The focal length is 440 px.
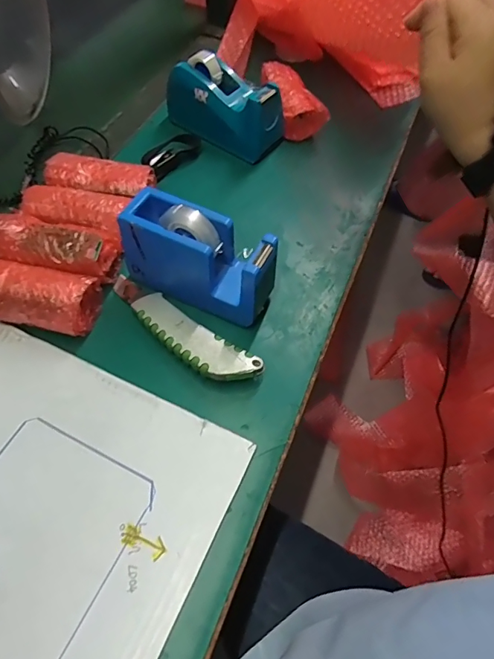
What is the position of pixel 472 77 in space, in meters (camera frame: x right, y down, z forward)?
(0.168, -0.188, 0.325)

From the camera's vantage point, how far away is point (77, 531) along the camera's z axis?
30.1 cm

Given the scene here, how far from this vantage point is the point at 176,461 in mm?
329

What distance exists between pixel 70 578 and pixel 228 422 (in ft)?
0.486

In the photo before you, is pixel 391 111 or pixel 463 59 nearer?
pixel 463 59

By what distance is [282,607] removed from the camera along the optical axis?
1.487ft

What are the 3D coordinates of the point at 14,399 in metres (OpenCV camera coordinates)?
(-0.182, 0.055, 0.342)

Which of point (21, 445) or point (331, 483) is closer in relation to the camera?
point (21, 445)

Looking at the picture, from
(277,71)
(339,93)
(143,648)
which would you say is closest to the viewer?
(143,648)

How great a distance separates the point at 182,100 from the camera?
50.9 cm

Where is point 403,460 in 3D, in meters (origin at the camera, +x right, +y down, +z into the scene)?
(0.370, 0.310, 1.028)

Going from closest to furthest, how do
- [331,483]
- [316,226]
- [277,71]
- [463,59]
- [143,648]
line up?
[143,648] < [463,59] < [316,226] < [277,71] < [331,483]

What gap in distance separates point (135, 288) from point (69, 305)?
7.2 centimetres

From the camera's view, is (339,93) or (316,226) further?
(339,93)

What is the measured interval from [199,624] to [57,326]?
24.1 cm

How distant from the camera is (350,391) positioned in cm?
121.4

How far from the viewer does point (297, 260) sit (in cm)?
43.6

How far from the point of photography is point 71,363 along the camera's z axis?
0.359 meters

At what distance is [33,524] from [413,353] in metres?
1.083

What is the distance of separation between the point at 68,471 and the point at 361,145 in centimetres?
49.1

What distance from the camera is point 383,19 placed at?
0.397 meters

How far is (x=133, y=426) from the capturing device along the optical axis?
1.113 feet

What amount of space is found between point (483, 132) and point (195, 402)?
0.304m
